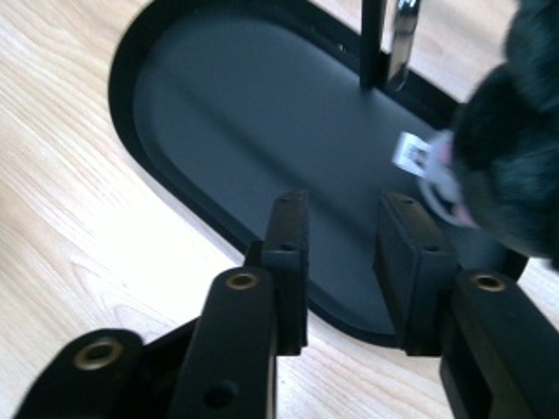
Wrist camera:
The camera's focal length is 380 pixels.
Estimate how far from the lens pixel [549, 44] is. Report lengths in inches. 3.6 in
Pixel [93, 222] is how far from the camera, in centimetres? 28.9 cm
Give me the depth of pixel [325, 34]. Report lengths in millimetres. 268 mm
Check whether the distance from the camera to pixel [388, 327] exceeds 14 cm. yes
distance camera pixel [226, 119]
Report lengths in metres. 0.277 m
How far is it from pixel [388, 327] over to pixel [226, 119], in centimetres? 18.2 cm
